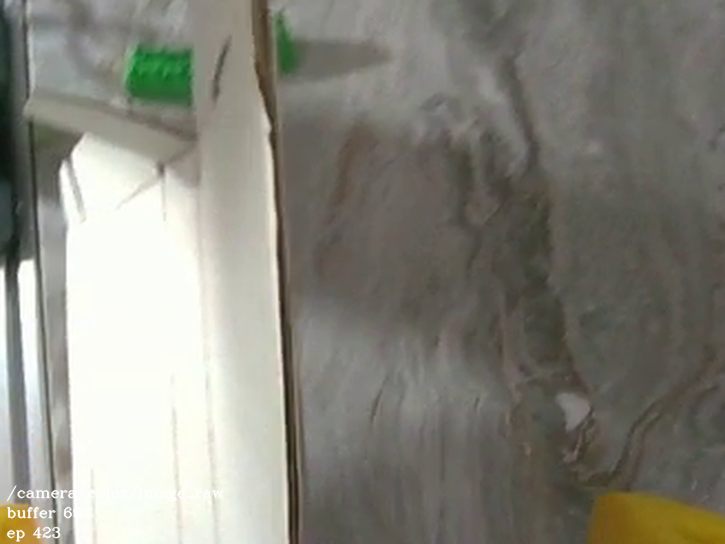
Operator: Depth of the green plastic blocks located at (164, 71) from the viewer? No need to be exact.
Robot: 557 mm.
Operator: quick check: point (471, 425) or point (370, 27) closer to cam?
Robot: Point (471, 425).
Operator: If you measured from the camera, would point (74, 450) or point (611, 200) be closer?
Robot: Point (74, 450).
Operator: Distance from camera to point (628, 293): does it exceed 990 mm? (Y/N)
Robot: N.
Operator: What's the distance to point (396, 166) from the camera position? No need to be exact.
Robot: 566 mm.
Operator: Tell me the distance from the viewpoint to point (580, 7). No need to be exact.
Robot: 632 mm.
